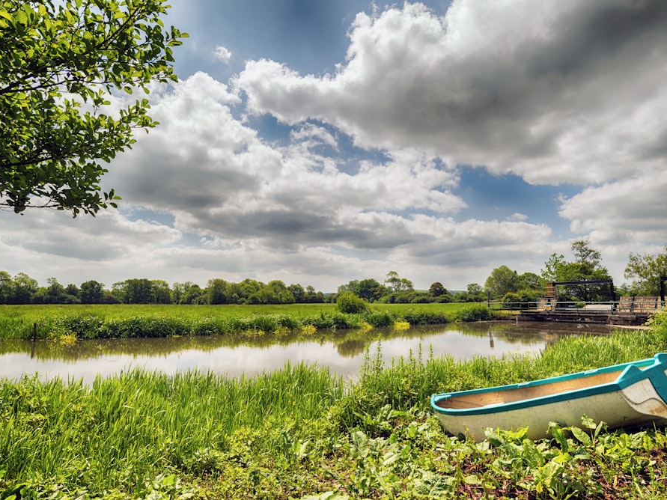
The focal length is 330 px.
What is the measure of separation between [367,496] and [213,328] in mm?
19943

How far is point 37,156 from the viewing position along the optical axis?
3893 mm

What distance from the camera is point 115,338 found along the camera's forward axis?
18.5 metres

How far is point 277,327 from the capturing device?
22.1 meters

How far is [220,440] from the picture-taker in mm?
4661

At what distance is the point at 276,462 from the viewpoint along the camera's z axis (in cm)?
360

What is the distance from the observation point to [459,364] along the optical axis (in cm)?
790

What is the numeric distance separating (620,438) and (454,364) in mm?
4432

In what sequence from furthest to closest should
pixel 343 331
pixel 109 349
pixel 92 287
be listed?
1. pixel 92 287
2. pixel 343 331
3. pixel 109 349

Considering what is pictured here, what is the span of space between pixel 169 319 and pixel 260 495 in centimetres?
2009

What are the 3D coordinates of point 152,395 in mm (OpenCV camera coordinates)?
(-3282, 2655, 6145)

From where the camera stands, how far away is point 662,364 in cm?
351

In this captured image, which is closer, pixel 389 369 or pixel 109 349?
pixel 389 369

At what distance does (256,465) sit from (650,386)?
14.2ft

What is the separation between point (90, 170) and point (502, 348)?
16704 mm

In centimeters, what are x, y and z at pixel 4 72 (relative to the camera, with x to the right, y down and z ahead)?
(-300, -162, 314)

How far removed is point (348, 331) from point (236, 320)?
7646mm

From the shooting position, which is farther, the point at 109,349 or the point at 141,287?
the point at 141,287

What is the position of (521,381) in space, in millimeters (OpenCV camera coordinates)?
(4101, 2864, 7008)

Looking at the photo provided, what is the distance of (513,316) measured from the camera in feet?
99.0

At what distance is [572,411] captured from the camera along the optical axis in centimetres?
369

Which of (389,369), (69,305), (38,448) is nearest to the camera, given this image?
(38,448)

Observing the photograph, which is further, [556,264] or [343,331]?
[556,264]
